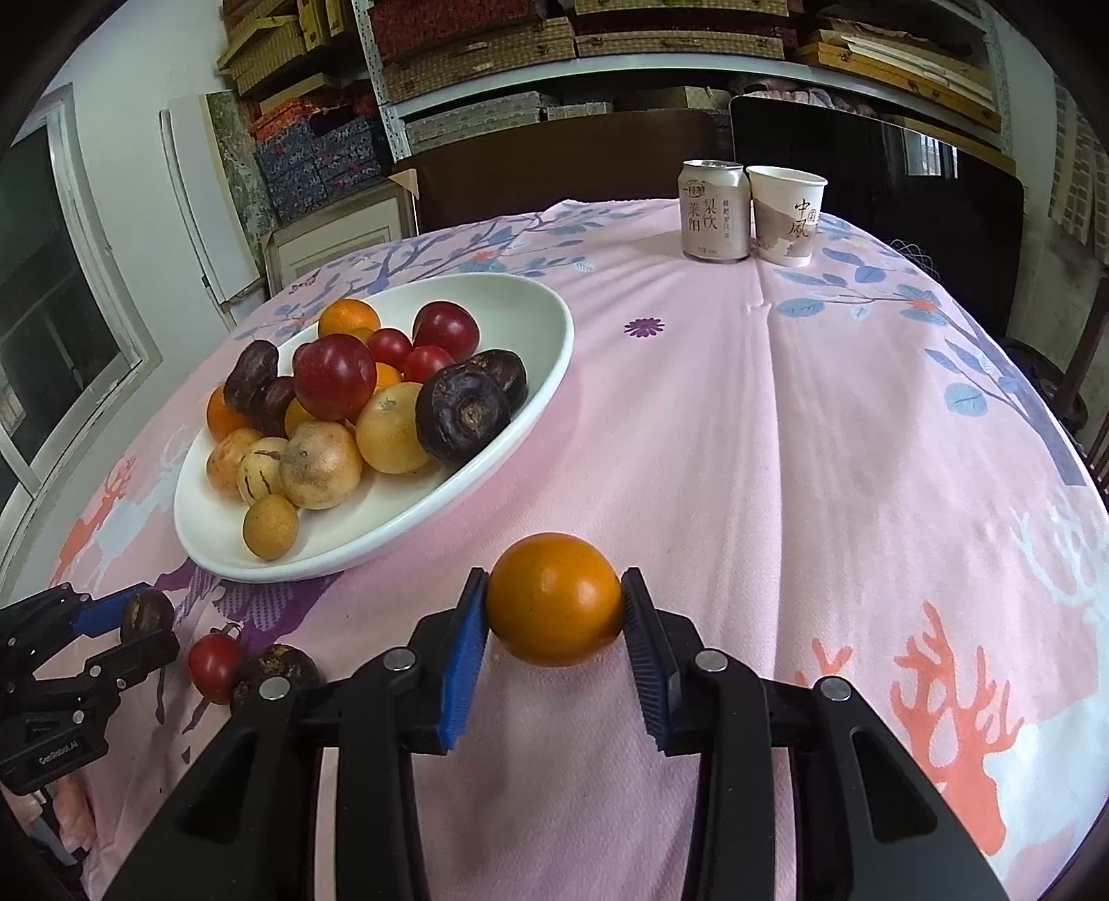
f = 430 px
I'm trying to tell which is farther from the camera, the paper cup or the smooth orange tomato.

The paper cup

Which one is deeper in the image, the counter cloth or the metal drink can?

The metal drink can

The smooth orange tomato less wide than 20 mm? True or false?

False

